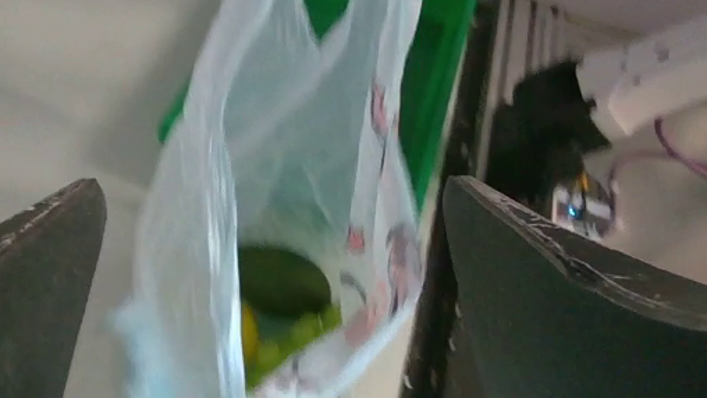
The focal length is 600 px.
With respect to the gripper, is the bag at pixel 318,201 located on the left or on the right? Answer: right
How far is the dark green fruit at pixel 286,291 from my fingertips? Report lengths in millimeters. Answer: approximately 367 mm
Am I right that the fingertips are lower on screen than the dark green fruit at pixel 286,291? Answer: no
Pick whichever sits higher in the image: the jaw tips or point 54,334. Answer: the jaw tips
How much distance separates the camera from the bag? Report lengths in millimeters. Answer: approximately 520 mm
